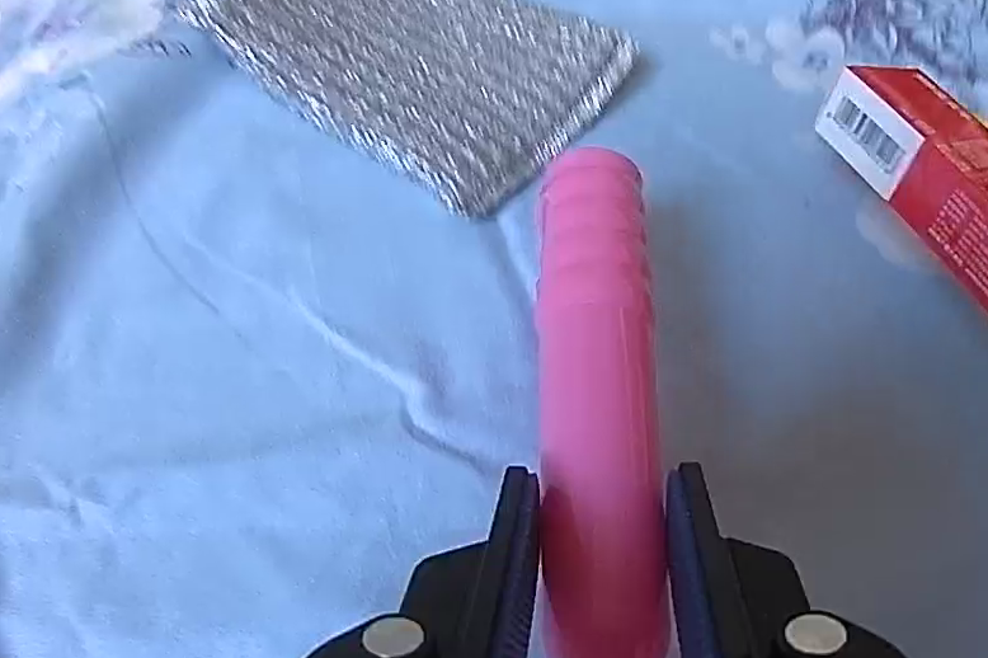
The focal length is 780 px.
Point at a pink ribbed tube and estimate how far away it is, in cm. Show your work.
Position in the image: (598, 398)
Endpoints: (539, 424), (658, 418)
Size in the image = √((658 − 539)² + (424 − 418)²) = 119 px
Real size ≈ 2.1 cm
Distance from the camera = focal length × real size / size in the image = 780 × 2.1 / 119 = 13.8 cm
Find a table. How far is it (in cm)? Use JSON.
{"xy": [207, 348], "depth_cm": 16.8}
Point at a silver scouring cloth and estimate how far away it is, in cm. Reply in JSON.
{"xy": [408, 73], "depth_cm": 22.7}
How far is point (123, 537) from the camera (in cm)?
13.6
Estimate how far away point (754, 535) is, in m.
0.170
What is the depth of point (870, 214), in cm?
24.9
